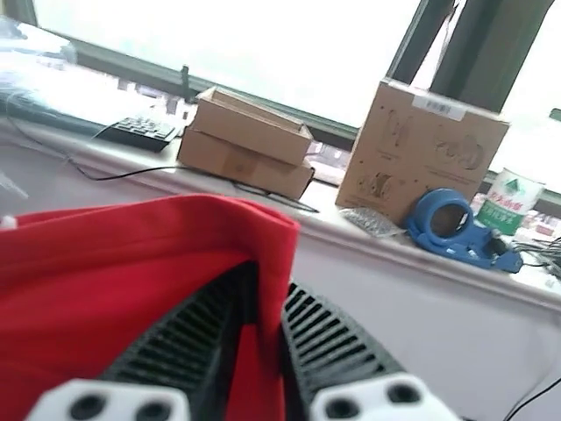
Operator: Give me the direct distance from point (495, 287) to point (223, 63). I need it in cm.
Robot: 68.2 cm.
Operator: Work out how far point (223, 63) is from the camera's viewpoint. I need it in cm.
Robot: 86.3 cm.
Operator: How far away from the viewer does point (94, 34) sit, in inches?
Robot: 33.8 in.
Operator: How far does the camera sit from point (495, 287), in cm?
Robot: 57.1 cm.
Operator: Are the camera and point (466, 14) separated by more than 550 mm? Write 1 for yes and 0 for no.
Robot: 1
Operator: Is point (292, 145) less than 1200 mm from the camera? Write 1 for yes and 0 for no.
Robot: 1
